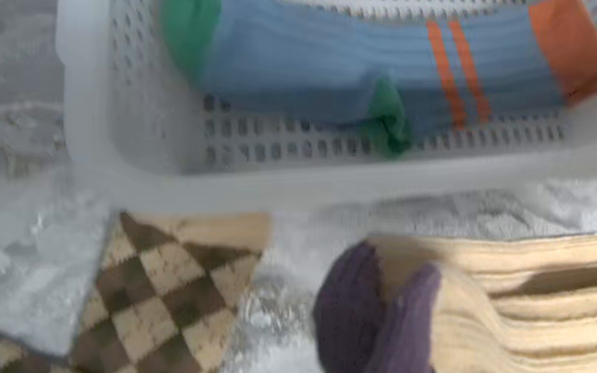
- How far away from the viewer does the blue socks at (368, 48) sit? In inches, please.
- ~12.7 in.
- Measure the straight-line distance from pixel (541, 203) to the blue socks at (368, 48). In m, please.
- ~0.157 m.
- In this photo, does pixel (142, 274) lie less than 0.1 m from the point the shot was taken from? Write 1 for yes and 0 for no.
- 0
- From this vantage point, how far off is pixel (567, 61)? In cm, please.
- ~33.3 cm.
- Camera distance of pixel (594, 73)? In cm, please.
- ~32.1 cm.
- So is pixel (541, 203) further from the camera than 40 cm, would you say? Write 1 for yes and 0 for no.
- 0
